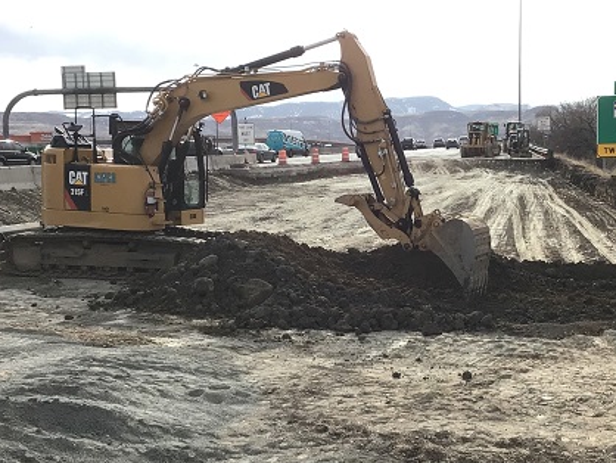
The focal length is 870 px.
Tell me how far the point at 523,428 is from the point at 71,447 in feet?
12.5

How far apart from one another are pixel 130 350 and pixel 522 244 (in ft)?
43.0

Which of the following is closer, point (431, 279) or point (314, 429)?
point (314, 429)

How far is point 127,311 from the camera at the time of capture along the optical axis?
13.2 meters

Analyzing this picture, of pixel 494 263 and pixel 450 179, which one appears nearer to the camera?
pixel 494 263

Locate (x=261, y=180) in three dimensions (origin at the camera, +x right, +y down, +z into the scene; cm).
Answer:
(-224, -249, 4333)

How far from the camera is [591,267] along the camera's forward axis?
15.6m

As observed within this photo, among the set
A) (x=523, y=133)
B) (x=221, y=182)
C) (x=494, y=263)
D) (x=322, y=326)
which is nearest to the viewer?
(x=322, y=326)

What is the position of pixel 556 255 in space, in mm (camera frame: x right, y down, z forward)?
(5518, 534, 18942)

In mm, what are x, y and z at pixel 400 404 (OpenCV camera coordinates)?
(899, 1690, 8394)

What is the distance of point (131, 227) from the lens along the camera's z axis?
16.3m

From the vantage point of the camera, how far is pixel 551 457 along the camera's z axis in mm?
6795

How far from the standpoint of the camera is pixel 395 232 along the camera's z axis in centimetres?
1368

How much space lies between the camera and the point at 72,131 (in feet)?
55.9

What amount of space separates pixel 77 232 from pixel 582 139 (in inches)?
1816

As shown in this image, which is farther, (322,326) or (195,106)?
(195,106)

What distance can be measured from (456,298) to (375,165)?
2.49 meters

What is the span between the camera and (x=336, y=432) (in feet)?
24.7

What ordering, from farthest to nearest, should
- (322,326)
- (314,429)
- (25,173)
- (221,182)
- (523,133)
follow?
(523,133)
(221,182)
(25,173)
(322,326)
(314,429)

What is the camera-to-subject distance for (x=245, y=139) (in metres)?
74.6

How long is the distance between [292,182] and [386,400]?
118 feet

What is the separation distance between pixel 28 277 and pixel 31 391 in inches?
390

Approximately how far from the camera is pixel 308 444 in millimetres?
7263
